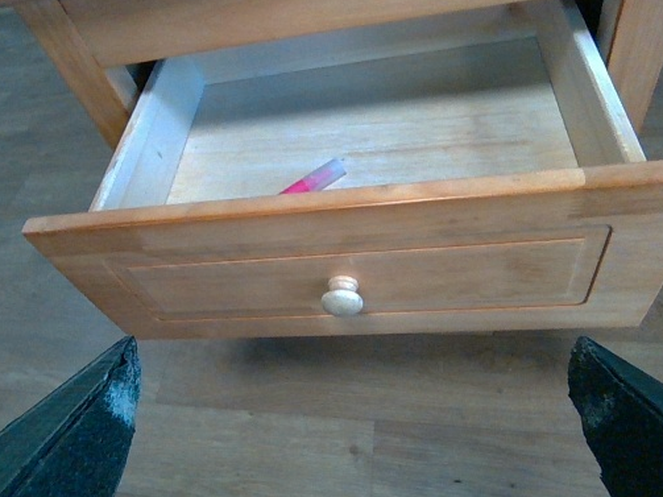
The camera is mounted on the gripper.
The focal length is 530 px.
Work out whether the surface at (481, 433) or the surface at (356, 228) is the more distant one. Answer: Of the pair the surface at (481, 433) and the surface at (356, 228), the one farther out is the surface at (481, 433).
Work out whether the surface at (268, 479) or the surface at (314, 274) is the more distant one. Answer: Of the pair the surface at (268, 479) and the surface at (314, 274), the one farther out is the surface at (268, 479).
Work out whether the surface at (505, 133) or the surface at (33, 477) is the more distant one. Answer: Of the pair the surface at (505, 133) and the surface at (33, 477), the one farther out is the surface at (505, 133).
